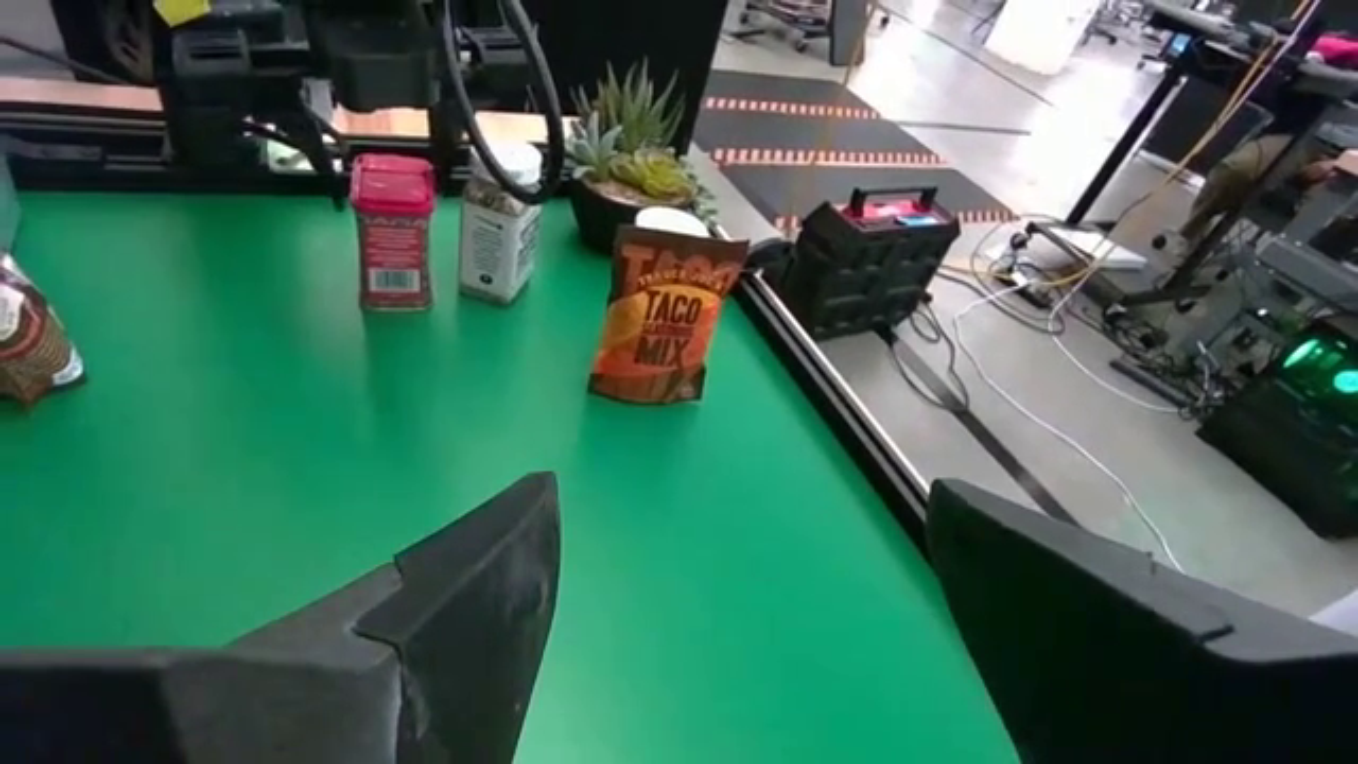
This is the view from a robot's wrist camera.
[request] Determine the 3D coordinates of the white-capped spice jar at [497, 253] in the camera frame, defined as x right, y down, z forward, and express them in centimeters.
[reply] (-12.9, -9.0, 47.1)
